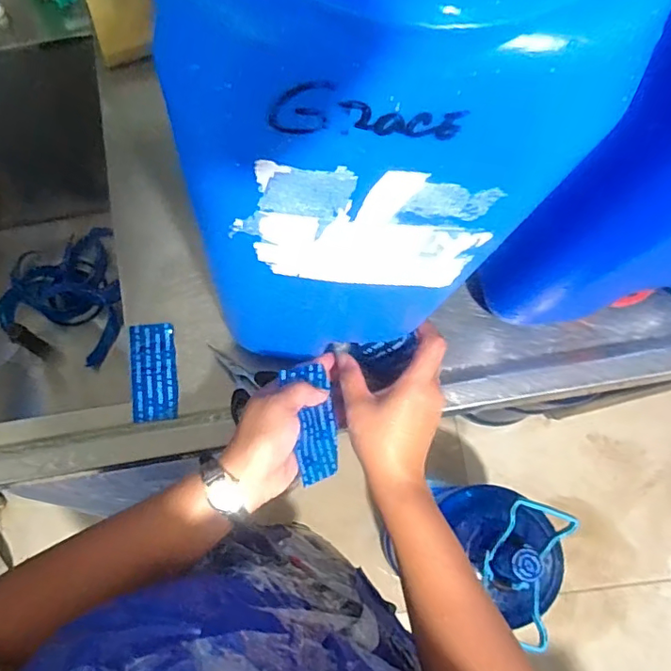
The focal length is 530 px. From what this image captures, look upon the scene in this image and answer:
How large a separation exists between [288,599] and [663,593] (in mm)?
1310

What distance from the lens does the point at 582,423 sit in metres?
1.425

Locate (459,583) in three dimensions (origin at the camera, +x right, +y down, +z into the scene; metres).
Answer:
(0.086, 0.183, 0.383)

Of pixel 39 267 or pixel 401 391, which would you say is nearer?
pixel 401 391

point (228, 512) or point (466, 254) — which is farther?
point (228, 512)

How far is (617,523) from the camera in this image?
1345 millimetres

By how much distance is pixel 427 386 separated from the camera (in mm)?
436

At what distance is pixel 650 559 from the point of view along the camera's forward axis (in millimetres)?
1335

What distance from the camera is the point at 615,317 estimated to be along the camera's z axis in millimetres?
566

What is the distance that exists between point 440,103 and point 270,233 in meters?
0.103

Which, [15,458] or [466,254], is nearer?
[466,254]

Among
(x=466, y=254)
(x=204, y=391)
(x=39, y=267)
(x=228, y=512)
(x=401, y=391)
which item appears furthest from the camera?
(x=39, y=267)

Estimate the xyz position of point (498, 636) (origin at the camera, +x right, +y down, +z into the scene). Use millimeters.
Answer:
(110, 213, 369)

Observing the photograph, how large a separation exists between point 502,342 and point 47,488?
700 mm

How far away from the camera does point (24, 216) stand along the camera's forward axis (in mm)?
891

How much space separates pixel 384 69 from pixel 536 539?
93.0cm

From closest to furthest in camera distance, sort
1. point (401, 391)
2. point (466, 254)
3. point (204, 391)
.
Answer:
point (466, 254) → point (401, 391) → point (204, 391)

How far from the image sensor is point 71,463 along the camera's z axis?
45.2 centimetres

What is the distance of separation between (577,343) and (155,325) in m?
0.411

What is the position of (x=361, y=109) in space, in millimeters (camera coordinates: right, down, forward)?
(5, -66, 169)

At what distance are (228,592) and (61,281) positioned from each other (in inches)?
28.15

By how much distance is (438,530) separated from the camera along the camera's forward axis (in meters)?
0.403

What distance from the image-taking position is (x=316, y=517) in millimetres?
1269
